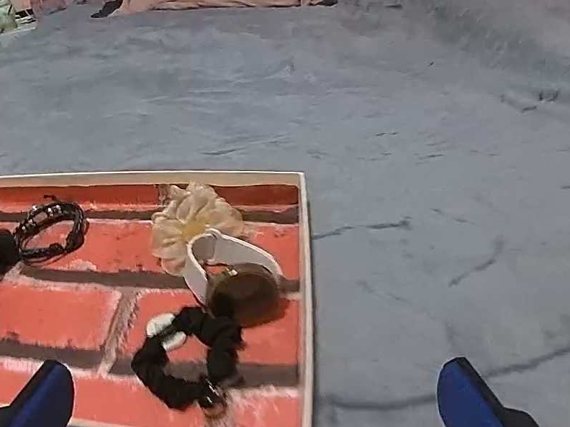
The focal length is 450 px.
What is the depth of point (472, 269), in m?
0.314
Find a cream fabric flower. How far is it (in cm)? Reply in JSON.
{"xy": [193, 208], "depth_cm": 33.6}
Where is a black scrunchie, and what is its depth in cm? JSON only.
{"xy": [221, 335], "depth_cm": 25.5}
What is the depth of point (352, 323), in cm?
28.2
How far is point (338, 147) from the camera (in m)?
0.476
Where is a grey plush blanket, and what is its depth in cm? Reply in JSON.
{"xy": [540, 195], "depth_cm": 38.4}
